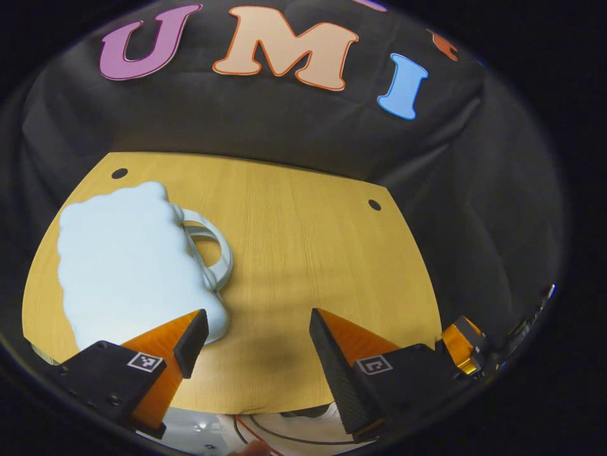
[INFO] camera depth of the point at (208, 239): 39 cm
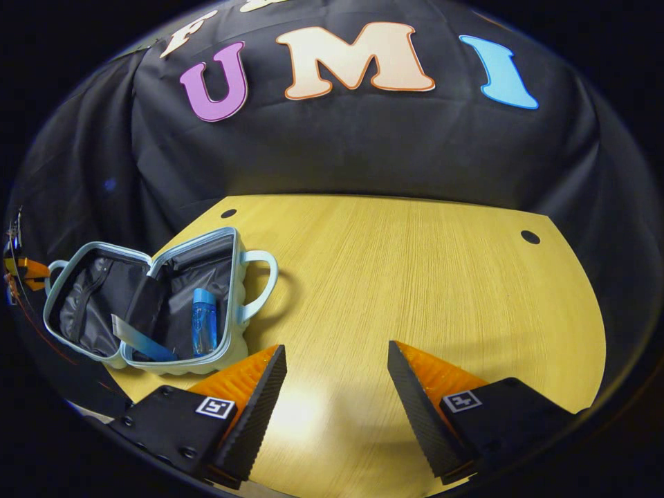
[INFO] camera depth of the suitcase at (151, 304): 30 cm
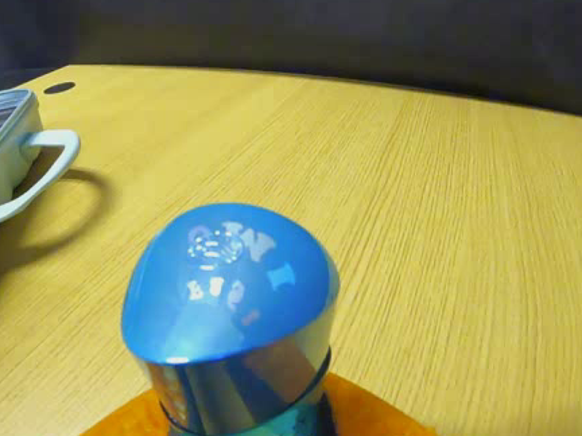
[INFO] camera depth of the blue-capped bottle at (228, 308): 7 cm
